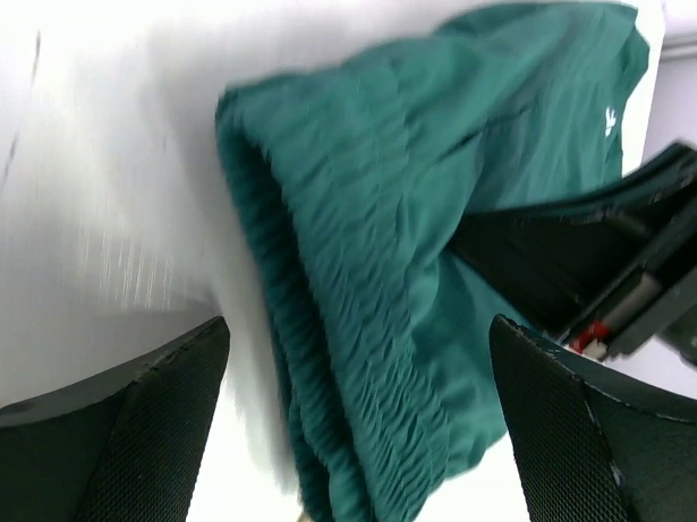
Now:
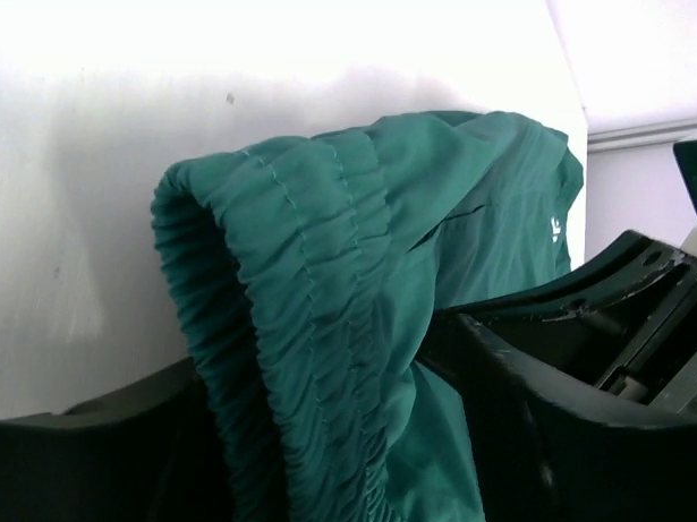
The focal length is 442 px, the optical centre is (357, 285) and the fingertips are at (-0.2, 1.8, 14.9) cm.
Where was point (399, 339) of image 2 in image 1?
[423, 238]
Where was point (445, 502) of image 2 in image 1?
[464, 369]
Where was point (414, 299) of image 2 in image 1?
[443, 202]
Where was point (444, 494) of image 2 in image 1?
[464, 364]
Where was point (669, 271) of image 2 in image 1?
out of view
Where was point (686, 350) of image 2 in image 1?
out of view
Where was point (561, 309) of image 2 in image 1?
[590, 212]
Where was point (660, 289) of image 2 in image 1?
[686, 194]
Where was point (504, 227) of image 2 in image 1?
[552, 124]
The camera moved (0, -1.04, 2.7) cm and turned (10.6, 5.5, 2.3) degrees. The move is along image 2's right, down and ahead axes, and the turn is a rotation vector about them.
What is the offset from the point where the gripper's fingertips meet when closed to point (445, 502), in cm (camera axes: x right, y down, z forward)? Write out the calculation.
Match in image 1: (464, 369)
Lens distortion: small
Corrected for the turn = (464, 369) rotated by (-10.6, -5.5, -2.3) degrees = (429, 452)
Shift in y = 452 - 502 = -50 px
Pixels from centre = 452 - 285 = 167 px
Depth = (focal length * move down - pixels from centre * move ahead) / shift = (442 * (-1.04) - 167 * 2.7) / (-50) = (-459.68 - 450.9) / (-50) = -910.58 / (-50) = 18.2 cm
Right of the camera = (x - centre x) * depth / focal length = (445 - 357) * 18.2 / 442 = 3.6 cm
Down from the camera = (y - centre y) * depth / focal length = (502 - 285) * 18.2 / 442 = 8.9 cm
From the fingertips = (right, down, depth) - fingertips = (3.6, 8.9, 18.2) - (-0.2, 1.8, 14.9) = (3.8, 7.1, 3.3) cm
Between the fingers? no
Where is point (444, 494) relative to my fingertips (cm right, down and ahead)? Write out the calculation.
Match in image 1: (464, 364)
Lens distortion: small
Corrected for the turn = (464, 364) rotated by (-10.6, -5.5, -2.3) degrees = (429, 446)
Shift in y = 446 - 494 = -48 px
Pixels from centre = 446 - 285 = 161 px
Depth = (focal length * move down - pixels from centre * move ahead) / shift = (442 * (-1.04) - 161 * 2.7) / (-48) = (-459.68 - 434.7) / (-48) = -894.38 / (-48) = 18.6 cm
Right of the camera = (x - centre x) * depth / focal length = (444 - 357) * 18.6 / 442 = 3.7 cm
Down from the camera = (y - centre y) * depth / focal length = (494 - 285) * 18.6 / 442 = 8.8 cm
From the fingertips = (right, down, depth) - fingertips = (3.7, 8.8, 18.6) - (-0.2, 1.8, 14.9) = (3.9, 7.0, 3.7) cm
Between the fingers? no
